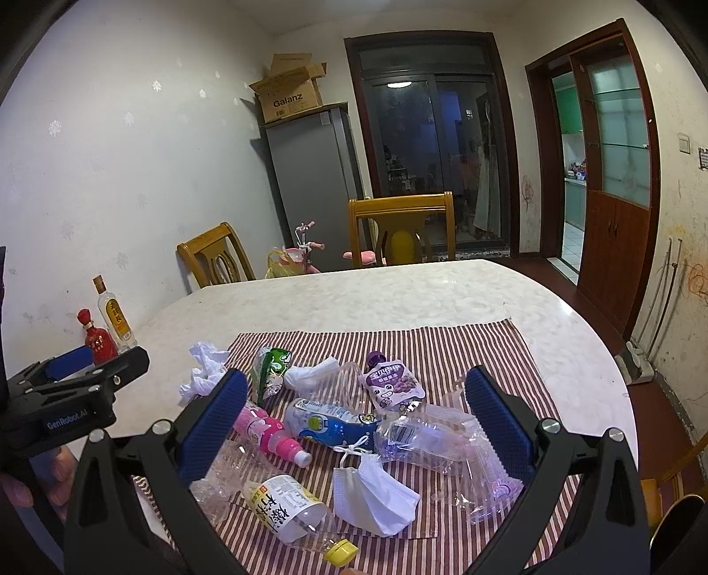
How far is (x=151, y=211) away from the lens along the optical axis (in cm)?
83.3

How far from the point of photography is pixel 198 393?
0.41 meters

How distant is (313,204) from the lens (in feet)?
6.24

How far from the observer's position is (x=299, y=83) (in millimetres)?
1505

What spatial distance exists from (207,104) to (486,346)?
5.676 feet

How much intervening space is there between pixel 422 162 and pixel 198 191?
2.12m

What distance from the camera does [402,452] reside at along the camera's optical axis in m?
0.25

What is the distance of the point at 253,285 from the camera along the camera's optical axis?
90.1cm

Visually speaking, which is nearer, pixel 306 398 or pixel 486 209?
pixel 306 398

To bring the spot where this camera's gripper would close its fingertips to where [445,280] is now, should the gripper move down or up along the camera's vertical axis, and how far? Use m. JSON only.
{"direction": "up", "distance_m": 0.066}

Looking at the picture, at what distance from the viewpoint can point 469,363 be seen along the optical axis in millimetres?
413

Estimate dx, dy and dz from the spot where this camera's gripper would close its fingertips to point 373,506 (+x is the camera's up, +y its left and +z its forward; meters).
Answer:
(-0.159, -0.013, 0.059)

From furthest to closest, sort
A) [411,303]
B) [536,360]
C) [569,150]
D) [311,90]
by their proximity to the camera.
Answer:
[569,150], [311,90], [411,303], [536,360]

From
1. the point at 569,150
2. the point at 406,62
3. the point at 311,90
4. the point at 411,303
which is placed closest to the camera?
the point at 411,303

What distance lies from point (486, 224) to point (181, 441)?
10.509 feet

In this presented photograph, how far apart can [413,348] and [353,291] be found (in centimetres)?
29.6

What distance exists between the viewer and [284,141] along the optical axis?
5.579ft

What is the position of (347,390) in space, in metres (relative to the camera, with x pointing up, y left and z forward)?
(-0.156, 0.017, 0.409)

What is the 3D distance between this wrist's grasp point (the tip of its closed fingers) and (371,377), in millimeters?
291

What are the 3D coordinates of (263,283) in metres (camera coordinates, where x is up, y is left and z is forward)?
(0.029, 0.321, 0.891)

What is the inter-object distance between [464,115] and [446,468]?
115.72 inches

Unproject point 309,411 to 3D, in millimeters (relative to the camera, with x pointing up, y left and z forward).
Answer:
(-149, 59, 310)

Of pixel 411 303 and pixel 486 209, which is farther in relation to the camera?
pixel 486 209

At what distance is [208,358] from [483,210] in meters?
2.99

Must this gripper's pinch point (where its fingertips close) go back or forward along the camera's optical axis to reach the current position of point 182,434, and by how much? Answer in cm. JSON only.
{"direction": "back", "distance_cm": 6.5}

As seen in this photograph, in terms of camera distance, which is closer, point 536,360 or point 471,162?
point 536,360

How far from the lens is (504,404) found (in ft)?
0.26
